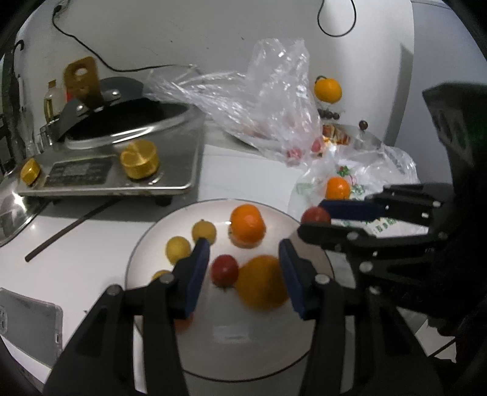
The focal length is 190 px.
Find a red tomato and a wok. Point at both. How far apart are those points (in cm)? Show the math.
Red tomato: pixel (225, 270), depth ≈ 13.8 cm
Wok: pixel (119, 121), depth ≈ 23.1 cm
Offset in the image plane ≈ 25.2 cm
Depth offset = 23.1 - 13.8 = 9.3 cm
Total distance = √(offset in the image plane² + depth offset²) = √(25.2² + 9.3²) = 26.9 cm
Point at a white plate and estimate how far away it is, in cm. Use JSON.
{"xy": [243, 338], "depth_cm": 11.3}
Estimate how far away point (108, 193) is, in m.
0.16
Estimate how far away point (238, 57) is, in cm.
47.8
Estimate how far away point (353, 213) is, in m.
0.14
